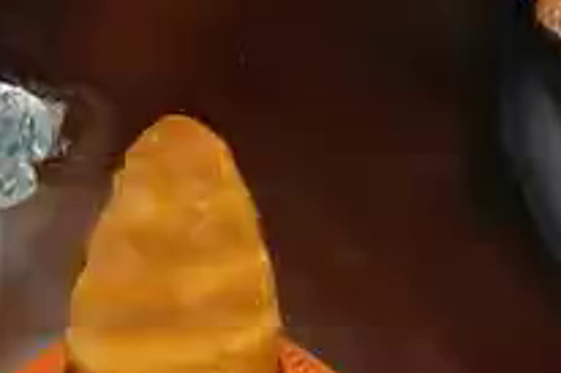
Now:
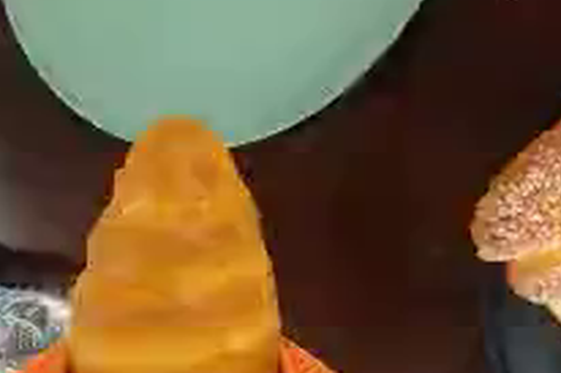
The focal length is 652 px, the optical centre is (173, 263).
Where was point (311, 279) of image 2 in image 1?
[304, 51]
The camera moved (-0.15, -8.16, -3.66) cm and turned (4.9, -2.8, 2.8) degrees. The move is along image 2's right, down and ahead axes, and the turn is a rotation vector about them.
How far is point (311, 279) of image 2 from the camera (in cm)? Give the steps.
Same point in image 1: (304, 51)
Lens distortion: small
Corrected for the turn = (304, 51) rotated by (-4.9, 2.8, -2.8) degrees = (325, 102)
Parallax in y = 102 - 279 = -177 px
Pixels from centre = 102 - 263 = -161 px
Depth = (focal length * move down - pixels from centre * move ahead) / parallax = (652 * (-8.16) - (-161) * (-3.66)) / (-177) = (-5320.32 - 589.26) / (-177) = -5909.58 / (-177) = 33.4 cm
